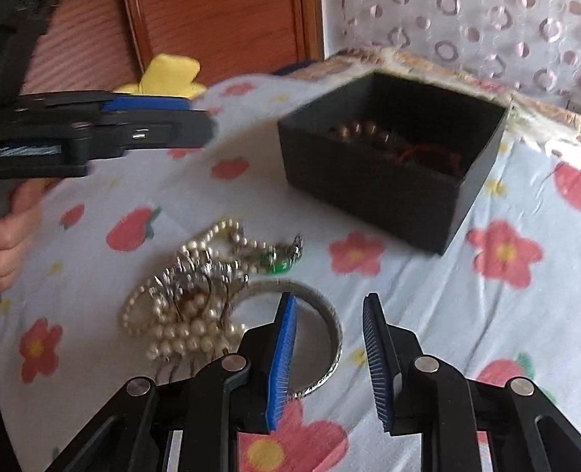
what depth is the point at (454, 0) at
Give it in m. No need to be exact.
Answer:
About 1.30 m.
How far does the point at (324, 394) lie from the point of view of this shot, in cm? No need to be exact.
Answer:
About 14 cm.
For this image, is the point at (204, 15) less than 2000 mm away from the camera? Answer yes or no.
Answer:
Yes.
